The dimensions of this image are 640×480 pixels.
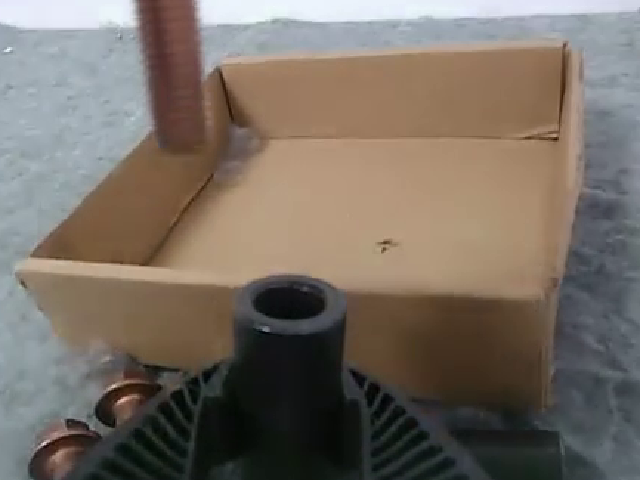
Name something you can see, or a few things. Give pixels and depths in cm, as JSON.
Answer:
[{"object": "black sleeve", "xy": [286, 338], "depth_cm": 9.8}]

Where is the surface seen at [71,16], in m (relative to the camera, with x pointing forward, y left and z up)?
(0.548, 0.202, 0.182)

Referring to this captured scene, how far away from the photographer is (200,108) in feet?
0.32

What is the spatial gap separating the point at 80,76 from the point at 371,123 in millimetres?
259

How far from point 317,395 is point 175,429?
0.87 inches

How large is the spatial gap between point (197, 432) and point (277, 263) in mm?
144

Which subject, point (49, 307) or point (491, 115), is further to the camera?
point (491, 115)

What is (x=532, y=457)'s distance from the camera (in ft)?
0.48

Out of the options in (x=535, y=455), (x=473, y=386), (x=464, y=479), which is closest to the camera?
(x=464, y=479)

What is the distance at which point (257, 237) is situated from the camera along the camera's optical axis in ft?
0.84

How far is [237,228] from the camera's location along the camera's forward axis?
0.26 m

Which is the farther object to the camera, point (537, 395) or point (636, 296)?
point (636, 296)

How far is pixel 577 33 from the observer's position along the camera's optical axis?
353 millimetres

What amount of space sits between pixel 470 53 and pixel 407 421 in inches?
7.71

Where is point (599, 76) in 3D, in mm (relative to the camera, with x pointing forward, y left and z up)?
(310, -130, 76)

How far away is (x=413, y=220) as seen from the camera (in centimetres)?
24.6

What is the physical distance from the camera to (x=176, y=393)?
108mm

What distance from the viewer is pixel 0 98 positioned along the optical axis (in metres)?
0.46
